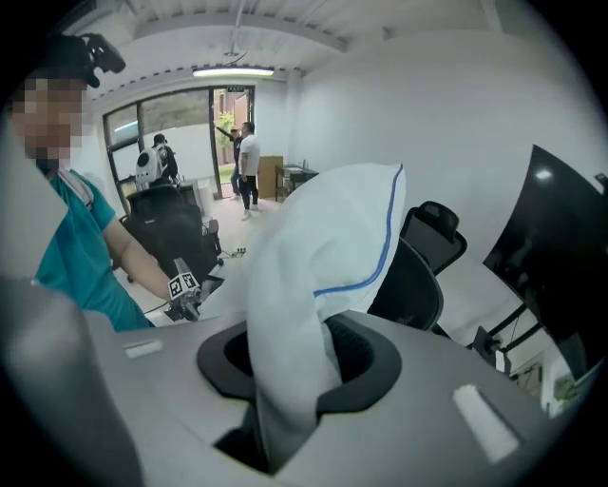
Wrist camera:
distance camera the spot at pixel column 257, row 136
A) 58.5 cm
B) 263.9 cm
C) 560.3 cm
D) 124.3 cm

B

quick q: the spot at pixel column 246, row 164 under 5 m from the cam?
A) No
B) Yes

B

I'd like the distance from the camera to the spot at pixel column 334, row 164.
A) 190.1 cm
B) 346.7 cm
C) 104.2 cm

A

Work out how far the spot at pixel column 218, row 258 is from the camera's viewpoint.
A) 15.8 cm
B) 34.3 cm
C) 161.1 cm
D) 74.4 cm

C

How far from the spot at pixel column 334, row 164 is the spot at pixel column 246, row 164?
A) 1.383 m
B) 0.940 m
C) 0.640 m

A

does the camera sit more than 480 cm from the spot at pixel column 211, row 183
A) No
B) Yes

A

